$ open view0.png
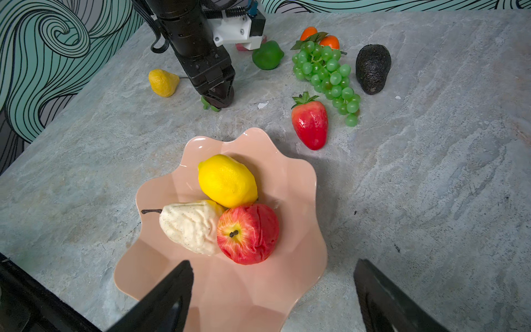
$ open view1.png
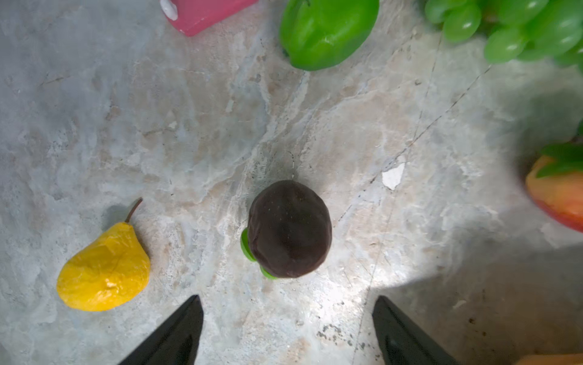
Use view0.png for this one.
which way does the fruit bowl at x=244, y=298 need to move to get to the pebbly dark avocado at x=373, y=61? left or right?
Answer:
Right.
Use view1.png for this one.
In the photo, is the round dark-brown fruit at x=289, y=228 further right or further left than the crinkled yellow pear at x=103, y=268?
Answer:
Right.
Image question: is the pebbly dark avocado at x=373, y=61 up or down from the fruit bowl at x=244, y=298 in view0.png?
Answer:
Up.
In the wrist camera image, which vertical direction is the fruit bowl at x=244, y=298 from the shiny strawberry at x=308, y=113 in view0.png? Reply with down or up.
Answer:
Down.
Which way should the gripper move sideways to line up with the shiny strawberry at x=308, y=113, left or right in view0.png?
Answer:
Right.
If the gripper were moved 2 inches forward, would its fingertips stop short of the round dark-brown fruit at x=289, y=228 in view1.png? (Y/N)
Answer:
N.
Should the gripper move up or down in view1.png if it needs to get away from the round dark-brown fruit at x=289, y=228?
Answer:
Down.
